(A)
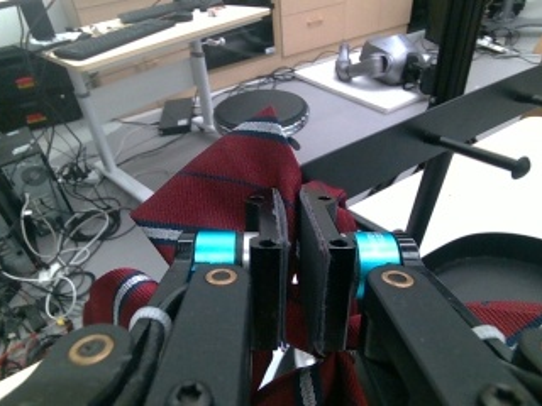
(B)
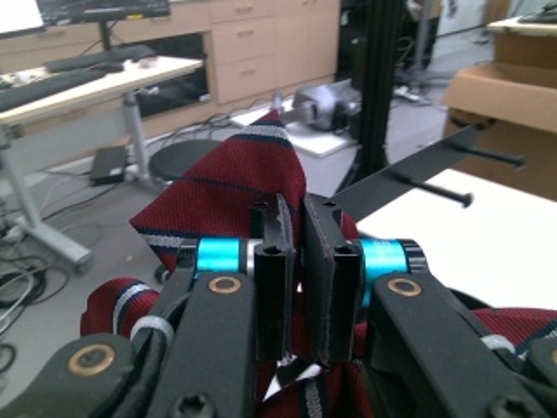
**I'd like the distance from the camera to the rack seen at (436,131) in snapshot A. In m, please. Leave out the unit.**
0.17

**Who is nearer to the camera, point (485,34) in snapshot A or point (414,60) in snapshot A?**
point (414,60) in snapshot A

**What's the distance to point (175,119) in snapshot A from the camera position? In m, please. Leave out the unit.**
2.16

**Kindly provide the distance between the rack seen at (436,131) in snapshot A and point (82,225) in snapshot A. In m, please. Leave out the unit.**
1.55

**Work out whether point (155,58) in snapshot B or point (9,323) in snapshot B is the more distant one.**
point (155,58) in snapshot B

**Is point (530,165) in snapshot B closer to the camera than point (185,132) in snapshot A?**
yes

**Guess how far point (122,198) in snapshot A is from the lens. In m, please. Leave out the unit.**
1.59

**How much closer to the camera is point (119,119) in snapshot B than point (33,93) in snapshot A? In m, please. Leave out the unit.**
0.44

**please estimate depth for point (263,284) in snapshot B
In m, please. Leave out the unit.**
0.08

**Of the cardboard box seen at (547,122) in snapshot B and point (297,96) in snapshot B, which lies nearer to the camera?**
cardboard box seen at (547,122) in snapshot B

